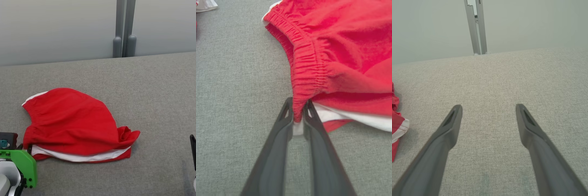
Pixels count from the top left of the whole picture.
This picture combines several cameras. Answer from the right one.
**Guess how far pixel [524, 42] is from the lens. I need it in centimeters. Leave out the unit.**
73.0

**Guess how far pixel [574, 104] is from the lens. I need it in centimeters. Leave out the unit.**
24.4

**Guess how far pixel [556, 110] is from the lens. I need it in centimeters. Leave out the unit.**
23.7

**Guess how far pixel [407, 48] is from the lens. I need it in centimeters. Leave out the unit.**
71.8

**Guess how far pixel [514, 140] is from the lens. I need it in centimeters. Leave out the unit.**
20.1

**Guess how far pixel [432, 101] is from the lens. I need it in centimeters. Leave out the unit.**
27.2

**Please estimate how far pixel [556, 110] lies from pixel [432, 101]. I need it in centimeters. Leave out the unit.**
23.5

